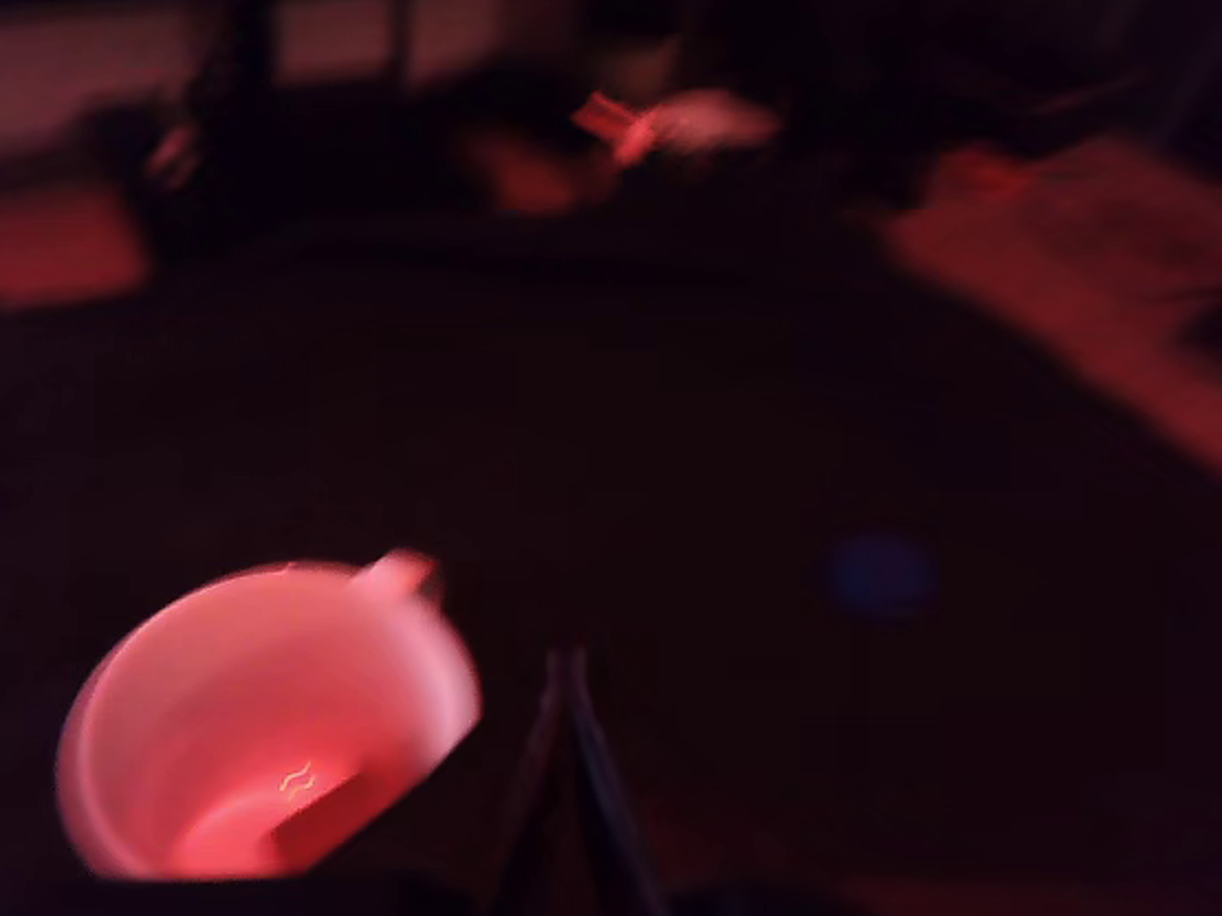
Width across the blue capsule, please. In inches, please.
about 1.6 in
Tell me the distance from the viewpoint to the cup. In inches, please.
about 10.1 in
